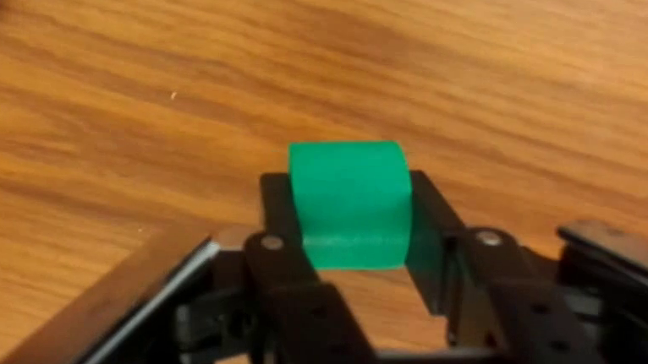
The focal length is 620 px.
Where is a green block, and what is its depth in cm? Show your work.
Location: (350, 205)
Endpoints: (349, 142), (351, 270)
Span in pixels = sqrt((351 - 349)^2 + (270 - 142)^2) = 128 px
True span ≈ 3.3 cm
Depth = focal length * true span / span in pixels = 620 * 3.3 / 128 = 16.0 cm
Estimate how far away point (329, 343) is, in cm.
8.9
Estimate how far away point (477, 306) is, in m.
0.110
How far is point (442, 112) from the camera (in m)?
0.209
